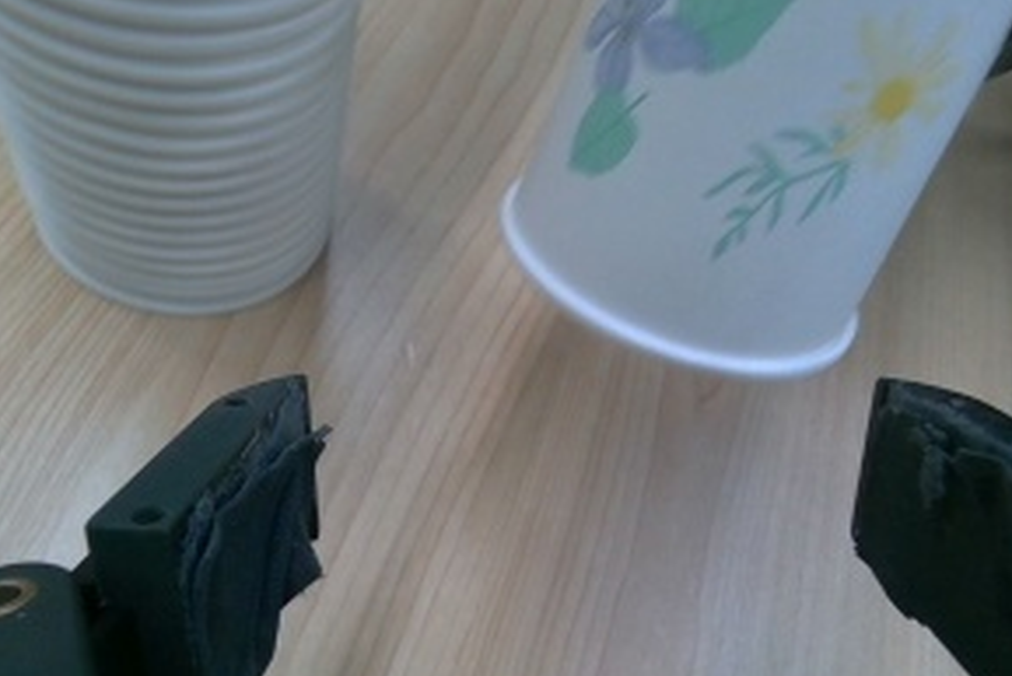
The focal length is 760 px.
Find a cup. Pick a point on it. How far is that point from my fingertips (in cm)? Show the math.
Where the fingertips would meet: at (575, 464), depth ≈ 11.4 cm
Cup: at (169, 96), depth ≈ 12.8 cm
Forward = object depth − fingertip depth = 12.8 − 11.4 = 1.4 cm
Right of the fingertips ≈ -6.7 cm
Down from the fingertips ≈ -6.1 cm
Distance = √(forward² + right² + down²) = √(1.4² + (-6.7)² + (-6.1)²) = 9.2 cm
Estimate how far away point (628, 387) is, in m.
0.211
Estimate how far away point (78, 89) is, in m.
0.127
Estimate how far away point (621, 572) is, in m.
0.186
